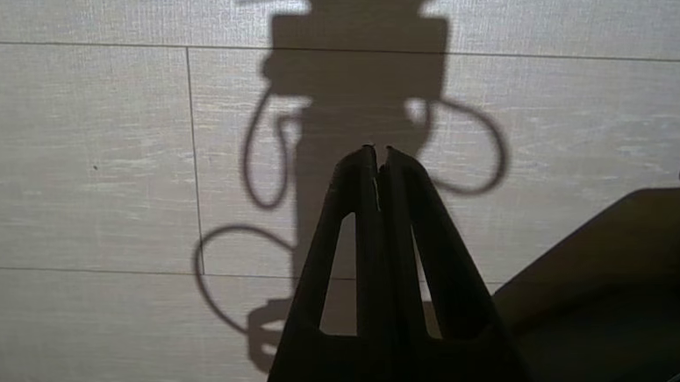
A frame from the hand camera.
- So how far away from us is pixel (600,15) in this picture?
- 410 mm
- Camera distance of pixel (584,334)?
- 452 mm
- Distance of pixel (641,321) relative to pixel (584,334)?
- 43 mm
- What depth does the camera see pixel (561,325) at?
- 485 mm
